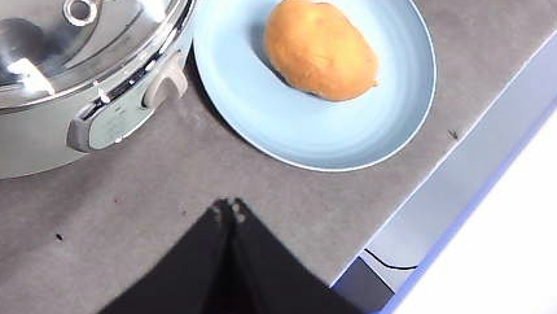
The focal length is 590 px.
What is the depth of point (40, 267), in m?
0.384
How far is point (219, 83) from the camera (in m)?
0.450
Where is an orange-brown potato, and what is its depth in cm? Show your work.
Position in the image: (320, 53)
Opposite edges: (277, 5), (358, 95)
Size in pixels = √((358 − 277)² + (95 − 5)²) = 121 px
Real size ≈ 9.2 cm
Depth = focal length × real size ÷ size in pixels = 590 × 9.2 ÷ 121 = 44.9 cm
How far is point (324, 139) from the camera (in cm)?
45.4
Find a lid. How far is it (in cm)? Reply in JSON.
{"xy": [16, 8], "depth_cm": 37.9}
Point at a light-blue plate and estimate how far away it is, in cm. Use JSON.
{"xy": [310, 131], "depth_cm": 45.4}
